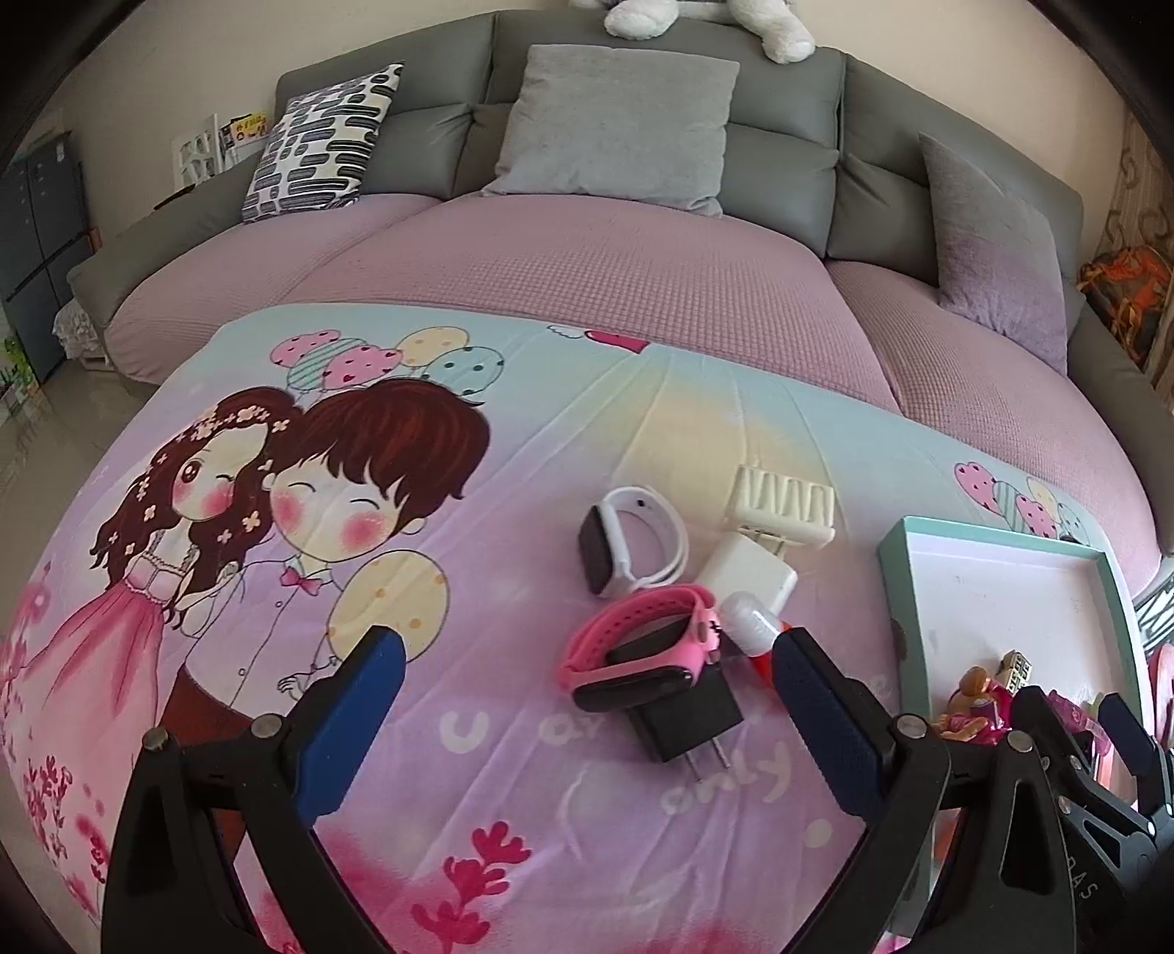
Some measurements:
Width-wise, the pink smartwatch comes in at 0.063 meters.
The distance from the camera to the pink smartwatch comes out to 0.149 meters.
